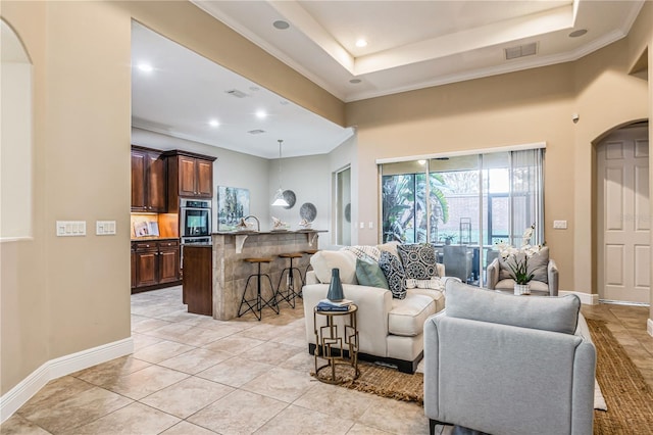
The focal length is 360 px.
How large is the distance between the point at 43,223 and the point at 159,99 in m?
3.42

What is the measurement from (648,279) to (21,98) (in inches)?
295

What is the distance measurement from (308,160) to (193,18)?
579cm

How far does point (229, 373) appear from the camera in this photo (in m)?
2.88

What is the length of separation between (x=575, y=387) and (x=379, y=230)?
5.21 metres

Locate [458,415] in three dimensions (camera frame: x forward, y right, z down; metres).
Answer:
(1.88, 0.70, 1.04)

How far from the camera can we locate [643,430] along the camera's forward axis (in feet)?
6.74

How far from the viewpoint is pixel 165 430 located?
2066 millimetres

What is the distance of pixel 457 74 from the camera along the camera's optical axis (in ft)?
19.5

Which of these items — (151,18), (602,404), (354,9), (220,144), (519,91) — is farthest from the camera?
(220,144)

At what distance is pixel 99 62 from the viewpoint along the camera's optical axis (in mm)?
3059

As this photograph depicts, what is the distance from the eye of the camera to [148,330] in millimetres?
4031

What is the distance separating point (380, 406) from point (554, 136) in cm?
502

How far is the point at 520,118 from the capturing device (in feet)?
18.4

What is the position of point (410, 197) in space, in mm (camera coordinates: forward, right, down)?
(6598, 1558, -368)

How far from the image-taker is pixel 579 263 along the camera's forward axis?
5.25 meters

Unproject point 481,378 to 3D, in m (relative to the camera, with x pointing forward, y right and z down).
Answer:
(1.81, 0.78, 0.82)

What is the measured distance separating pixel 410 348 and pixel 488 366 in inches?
42.8

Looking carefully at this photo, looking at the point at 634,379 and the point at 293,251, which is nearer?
the point at 634,379

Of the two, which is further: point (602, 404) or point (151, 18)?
point (151, 18)

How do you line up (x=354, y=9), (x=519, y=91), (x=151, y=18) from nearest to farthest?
(x=151, y=18) < (x=354, y=9) < (x=519, y=91)

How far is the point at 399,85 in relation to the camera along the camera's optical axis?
6375mm

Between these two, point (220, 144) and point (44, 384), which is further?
point (220, 144)
